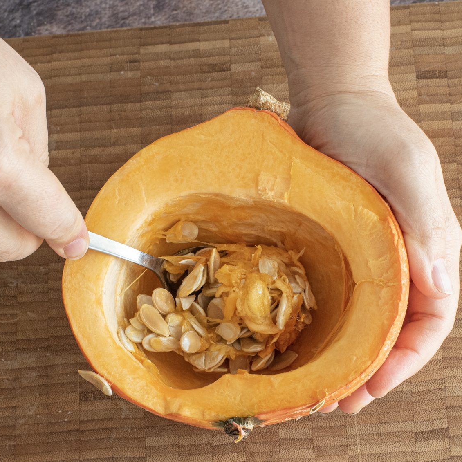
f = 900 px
Say how far the halved pumpkin @ (247, 209) is from the metal spoon @ (139, 257). In cm, please.

6.0

Tell me if the halved pumpkin @ (247, 209) would slide into a 40 cm opening without touching the sides. Answer yes or no.

yes

If I'm looking through this camera, how far away is the halved pumpkin @ (247, 209) in cm?

46.0

